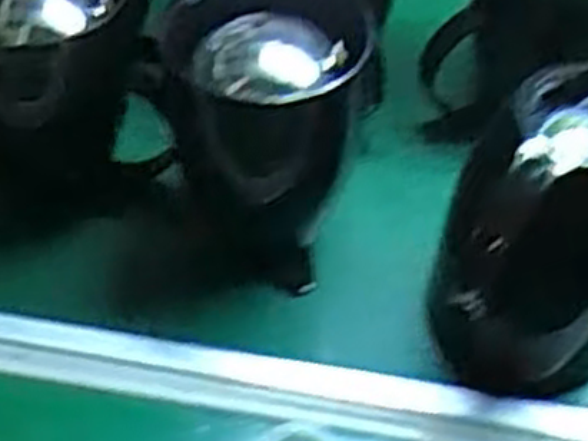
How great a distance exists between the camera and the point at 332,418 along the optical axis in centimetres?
70.9

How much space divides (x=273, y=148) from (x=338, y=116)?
52mm

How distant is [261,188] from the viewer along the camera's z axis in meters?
0.77

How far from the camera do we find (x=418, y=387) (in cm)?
72.0

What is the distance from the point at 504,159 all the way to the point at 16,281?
377 millimetres

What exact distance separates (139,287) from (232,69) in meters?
0.18

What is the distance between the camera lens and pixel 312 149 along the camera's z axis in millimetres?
759

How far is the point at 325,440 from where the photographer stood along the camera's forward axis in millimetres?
702

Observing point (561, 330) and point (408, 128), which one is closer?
point (561, 330)

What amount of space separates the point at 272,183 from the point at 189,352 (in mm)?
127

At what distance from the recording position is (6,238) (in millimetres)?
845

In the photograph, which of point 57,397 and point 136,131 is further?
point 136,131

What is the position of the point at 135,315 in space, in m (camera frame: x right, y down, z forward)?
(-0.106, 0.064, 0.759)

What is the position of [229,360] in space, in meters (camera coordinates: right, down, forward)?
(-0.041, 0.089, 0.730)

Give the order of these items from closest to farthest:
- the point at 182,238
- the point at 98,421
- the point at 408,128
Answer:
the point at 98,421, the point at 182,238, the point at 408,128

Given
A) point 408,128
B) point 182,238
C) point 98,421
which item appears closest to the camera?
point 98,421

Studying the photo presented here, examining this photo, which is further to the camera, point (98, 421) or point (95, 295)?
point (95, 295)

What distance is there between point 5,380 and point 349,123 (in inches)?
10.84

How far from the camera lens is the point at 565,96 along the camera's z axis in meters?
0.64

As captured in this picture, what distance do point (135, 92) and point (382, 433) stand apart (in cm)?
28.8

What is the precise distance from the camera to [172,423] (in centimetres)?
70.8

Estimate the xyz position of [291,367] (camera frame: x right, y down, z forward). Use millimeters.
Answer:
(-2, 92, 723)

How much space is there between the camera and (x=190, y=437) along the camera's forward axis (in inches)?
27.56
